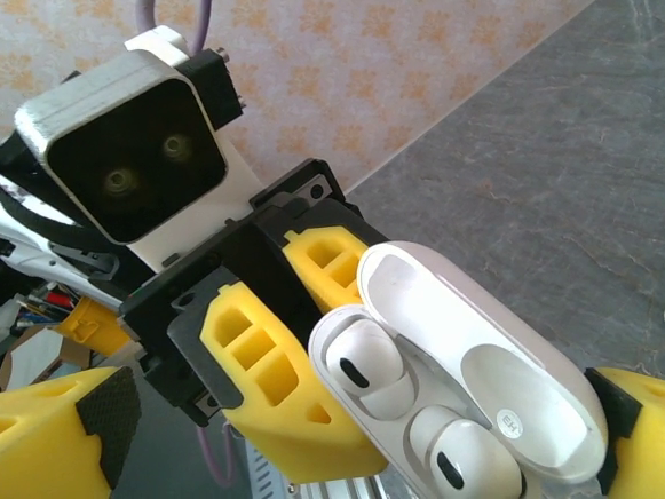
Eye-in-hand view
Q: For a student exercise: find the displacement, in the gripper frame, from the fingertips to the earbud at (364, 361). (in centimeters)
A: 0.2 cm to the right, 0.5 cm up and 0.3 cm forward
